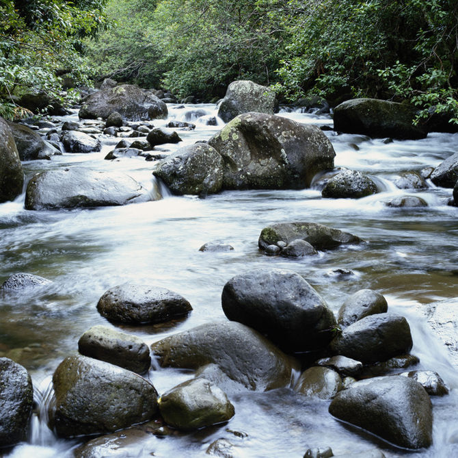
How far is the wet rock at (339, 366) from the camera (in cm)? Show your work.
Edge pixels: (319, 359), (360, 372)
Actual span ≈ 26.1 cm
Span in the image = √((360 − 319)² + (372 − 359)²) = 43 px
Focal length ≈ 470 px
Depth = focal length × actual span ÷ span in the image = 470 × 26.1 ÷ 43 = 285.3 cm
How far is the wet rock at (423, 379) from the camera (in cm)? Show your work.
Edge pixels: (400, 374), (448, 393)
Actual span ≈ 29.5 cm
Span in the image = √((448 − 400)² + (393 − 374)²) = 52 px
Depth = focal length × actual span ÷ span in the image = 470 × 29.5 ÷ 52 = 266.6 cm
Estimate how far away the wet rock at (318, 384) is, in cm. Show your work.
Edge pixels: (294, 387), (342, 387)
Actual span ≈ 28.2 cm
Span in the image = 342 − 294 = 48 px
Depth = focal length × actual span ÷ span in the image = 470 × 28.2 ÷ 48 = 276.1 cm
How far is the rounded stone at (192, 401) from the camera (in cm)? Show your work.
Edge pixels: (158, 405), (233, 405)
Actual span ≈ 39.0 cm
Span in the image = 233 − 158 = 75 px
Depth = focal length × actual span ÷ span in the image = 470 × 39.0 ÷ 75 = 244.4 cm
